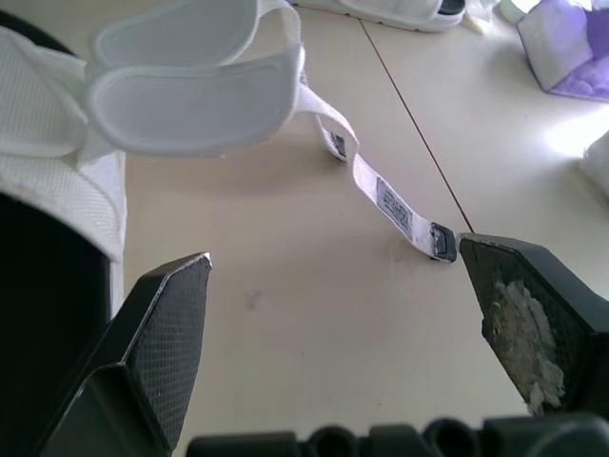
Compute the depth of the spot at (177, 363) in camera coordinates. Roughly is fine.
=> 8 centimeters
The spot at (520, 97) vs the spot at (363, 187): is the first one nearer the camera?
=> No
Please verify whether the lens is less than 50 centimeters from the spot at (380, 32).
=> Yes
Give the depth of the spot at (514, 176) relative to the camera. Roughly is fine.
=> 29 centimeters
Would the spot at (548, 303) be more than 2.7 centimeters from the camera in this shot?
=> Yes
